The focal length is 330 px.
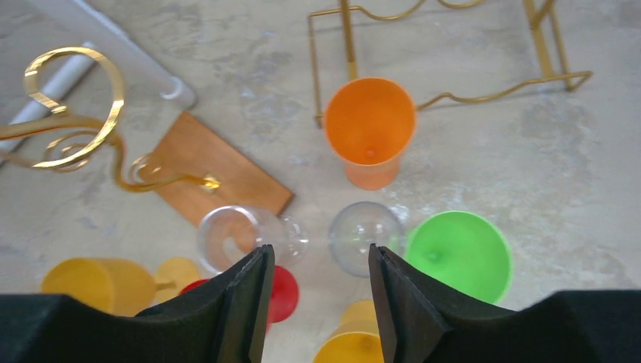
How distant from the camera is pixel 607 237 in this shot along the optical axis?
1.292 feet

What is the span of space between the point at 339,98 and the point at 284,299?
27.3cm

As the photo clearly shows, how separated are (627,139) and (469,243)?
0.296 meters

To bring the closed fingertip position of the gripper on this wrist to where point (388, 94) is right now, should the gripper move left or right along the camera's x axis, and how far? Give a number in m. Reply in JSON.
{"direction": "right", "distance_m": 0.061}

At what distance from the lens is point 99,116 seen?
0.528 meters

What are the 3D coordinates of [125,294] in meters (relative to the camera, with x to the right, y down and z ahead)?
(-0.196, 0.106, 0.316)

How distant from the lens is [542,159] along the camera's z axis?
419 millimetres

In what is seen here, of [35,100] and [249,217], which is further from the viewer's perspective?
[35,100]

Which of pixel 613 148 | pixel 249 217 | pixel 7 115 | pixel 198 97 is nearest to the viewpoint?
pixel 249 217

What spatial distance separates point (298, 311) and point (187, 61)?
1.372 feet

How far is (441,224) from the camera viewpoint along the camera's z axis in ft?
0.969

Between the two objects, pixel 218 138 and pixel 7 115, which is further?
pixel 7 115

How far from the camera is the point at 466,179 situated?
1.408 ft

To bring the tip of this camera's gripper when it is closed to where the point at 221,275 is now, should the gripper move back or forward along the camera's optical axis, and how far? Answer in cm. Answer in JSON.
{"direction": "back", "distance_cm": 4.8}

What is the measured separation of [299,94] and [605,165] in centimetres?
41.3

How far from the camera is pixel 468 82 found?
0.450 metres

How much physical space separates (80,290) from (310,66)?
1.302ft

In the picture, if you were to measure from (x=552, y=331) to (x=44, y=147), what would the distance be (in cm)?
70.3

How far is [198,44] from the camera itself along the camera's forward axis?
0.524m

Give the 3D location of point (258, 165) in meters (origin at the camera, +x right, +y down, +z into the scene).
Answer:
(-0.094, -0.027, 0.452)

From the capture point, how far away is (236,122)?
49.1 centimetres

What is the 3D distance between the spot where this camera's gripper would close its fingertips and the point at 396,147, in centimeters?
21.6

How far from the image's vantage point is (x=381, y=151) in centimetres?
38.9

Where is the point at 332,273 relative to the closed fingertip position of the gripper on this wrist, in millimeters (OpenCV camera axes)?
(10, 89, 286)

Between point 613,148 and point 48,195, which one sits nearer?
point 613,148

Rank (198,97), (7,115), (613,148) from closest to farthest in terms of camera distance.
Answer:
(613,148) → (198,97) → (7,115)

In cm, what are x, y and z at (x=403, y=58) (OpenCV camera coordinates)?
(11.0, -18.3, 47.0)
